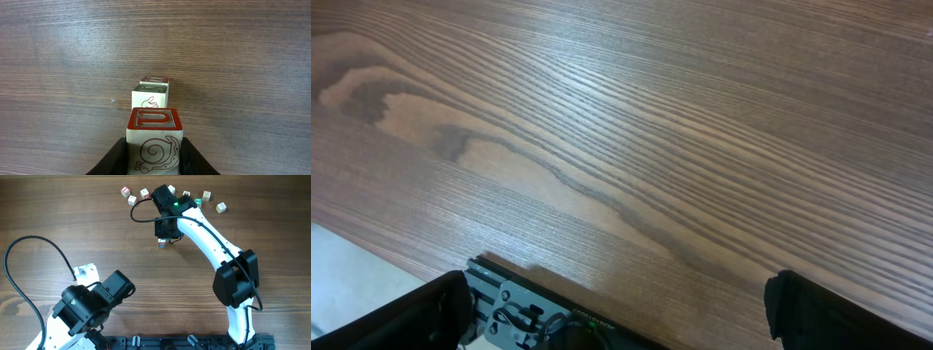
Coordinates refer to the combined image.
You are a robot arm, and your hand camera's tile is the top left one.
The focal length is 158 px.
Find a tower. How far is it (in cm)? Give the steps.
Position in the image: (150, 95)
Opposite edges: (131, 92), (168, 92)
Apparent span = 168 − 131 = 37 px
Physical span ≈ 3.2 cm
Distance = focal length × physical span ÷ apparent span = 158 × 3.2 ÷ 37 = 13.7 cm
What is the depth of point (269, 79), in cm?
17.7
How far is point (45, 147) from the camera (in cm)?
24.4
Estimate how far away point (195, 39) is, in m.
0.18
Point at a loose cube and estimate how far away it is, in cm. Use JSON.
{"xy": [155, 133], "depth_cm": 8.1}
